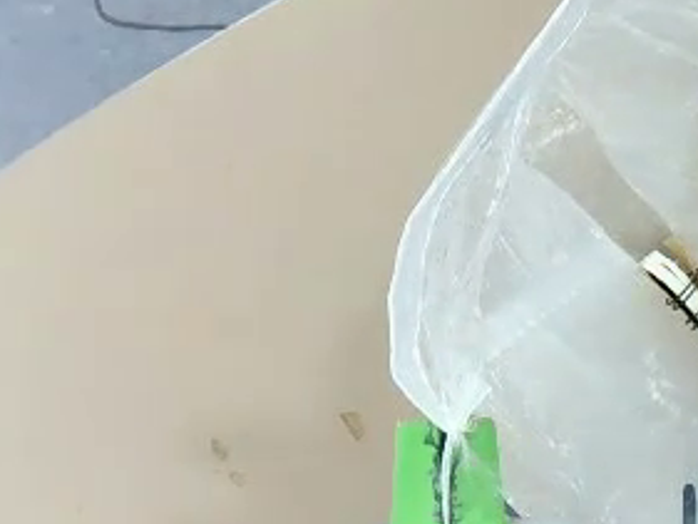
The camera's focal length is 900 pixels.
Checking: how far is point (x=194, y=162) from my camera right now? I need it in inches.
16.1
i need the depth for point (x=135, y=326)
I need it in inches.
15.7
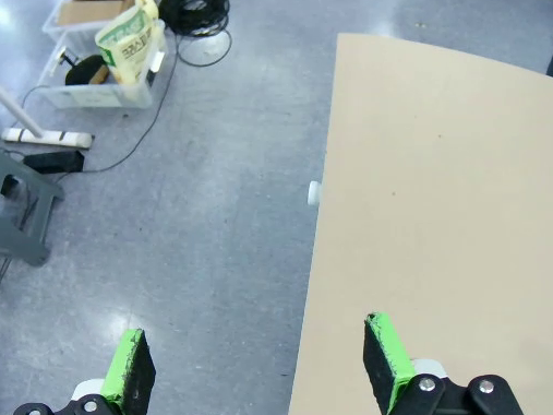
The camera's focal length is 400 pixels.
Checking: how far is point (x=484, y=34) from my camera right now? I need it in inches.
63.9
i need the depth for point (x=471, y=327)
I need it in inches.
13.9
